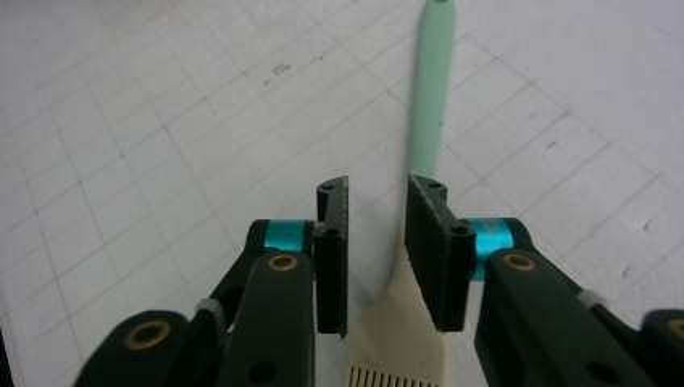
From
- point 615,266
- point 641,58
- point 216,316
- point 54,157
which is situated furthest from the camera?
point 54,157

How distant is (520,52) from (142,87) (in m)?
0.19

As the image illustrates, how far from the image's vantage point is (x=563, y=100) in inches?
5.71

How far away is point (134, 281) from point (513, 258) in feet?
0.47

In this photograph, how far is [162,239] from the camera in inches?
5.87

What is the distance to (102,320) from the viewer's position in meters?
0.14

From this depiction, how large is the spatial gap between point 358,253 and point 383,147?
47 mm

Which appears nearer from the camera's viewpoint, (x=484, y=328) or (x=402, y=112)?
(x=484, y=328)

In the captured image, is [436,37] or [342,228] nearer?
[342,228]

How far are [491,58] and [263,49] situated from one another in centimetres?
11.2

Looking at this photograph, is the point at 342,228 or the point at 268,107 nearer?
the point at 342,228

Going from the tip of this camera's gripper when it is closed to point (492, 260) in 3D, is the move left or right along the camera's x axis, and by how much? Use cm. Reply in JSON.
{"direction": "right", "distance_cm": 1.9}

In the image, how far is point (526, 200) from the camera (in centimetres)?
13.2

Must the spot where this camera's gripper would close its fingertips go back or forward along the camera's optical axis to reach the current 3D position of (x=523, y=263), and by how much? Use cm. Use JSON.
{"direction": "back", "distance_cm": 4.8}

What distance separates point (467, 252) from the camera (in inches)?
2.74

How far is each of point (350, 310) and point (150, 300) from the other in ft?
0.27

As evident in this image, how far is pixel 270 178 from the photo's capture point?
0.15m

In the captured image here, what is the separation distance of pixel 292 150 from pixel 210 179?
3.9 centimetres

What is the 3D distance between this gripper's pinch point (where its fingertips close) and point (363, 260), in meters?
0.03

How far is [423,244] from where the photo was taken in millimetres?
85

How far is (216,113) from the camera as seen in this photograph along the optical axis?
17.1cm

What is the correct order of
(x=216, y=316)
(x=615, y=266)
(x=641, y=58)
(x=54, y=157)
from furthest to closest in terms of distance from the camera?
(x=54, y=157) → (x=641, y=58) → (x=615, y=266) → (x=216, y=316)

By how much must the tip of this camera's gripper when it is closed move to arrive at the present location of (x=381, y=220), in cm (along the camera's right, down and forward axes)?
(0.7, 0.4, 2.5)

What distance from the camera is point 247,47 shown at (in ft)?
0.61

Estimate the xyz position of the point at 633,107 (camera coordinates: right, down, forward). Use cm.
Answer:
(11.7, -3.4, 13.9)

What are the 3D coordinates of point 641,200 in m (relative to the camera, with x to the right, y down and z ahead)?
(0.108, 0.003, 0.125)

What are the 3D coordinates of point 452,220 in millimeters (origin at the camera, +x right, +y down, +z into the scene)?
(24, 6, 76)
